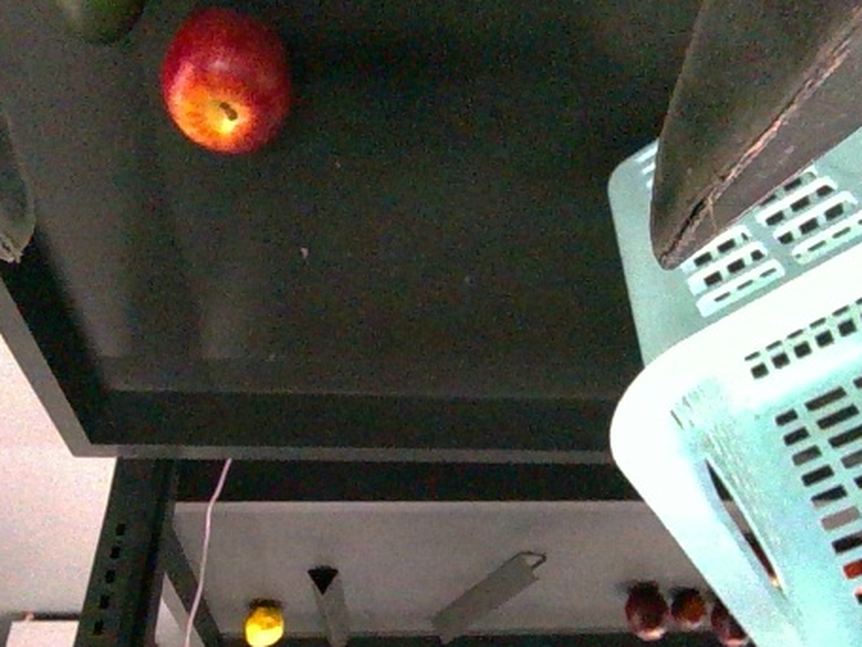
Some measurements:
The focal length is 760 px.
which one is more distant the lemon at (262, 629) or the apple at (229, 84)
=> When the lemon at (262, 629) and the apple at (229, 84) are compared by camera distance, the farther is the lemon.
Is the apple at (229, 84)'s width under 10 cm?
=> yes
